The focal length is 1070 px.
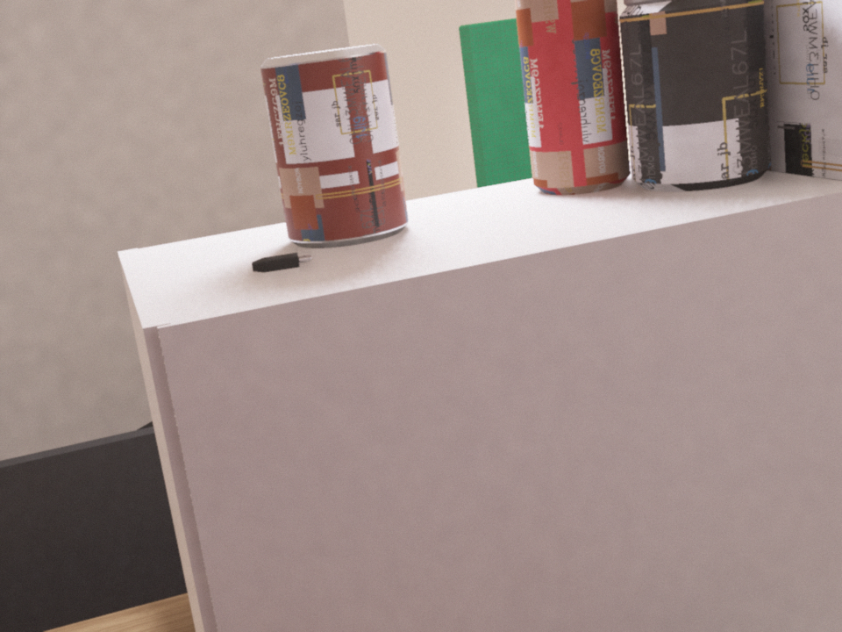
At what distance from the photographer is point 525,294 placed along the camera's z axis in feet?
1.77

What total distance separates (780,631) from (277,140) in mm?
416

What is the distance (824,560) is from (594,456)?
17.7 centimetres

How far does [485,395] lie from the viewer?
54.4 centimetres

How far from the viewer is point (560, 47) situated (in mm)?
661

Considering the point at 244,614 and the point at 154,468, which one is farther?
the point at 154,468

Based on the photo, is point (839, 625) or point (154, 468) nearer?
point (839, 625)

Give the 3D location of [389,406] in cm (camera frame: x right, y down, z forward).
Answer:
(-1.5, 4.5, 52.8)

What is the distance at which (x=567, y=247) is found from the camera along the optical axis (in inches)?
21.29

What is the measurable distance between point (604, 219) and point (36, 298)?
3.51 m

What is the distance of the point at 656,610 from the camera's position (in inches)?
23.84

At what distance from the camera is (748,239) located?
574 mm

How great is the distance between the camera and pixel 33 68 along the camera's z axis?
12.383ft

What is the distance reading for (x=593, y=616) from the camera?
1.945 feet

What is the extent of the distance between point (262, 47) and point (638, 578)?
472.0cm

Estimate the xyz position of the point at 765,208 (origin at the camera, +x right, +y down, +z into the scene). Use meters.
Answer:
(0.185, -0.058, 0.573)

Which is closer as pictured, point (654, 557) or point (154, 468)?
point (654, 557)
